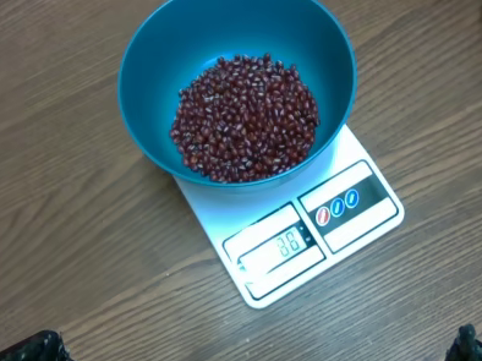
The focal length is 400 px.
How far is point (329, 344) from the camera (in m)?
0.318
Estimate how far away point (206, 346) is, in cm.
32.3
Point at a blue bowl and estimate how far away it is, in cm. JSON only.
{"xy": [206, 27], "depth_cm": 32.5}
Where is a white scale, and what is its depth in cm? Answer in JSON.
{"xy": [288, 229], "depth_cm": 32.7}
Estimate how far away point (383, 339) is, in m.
0.317
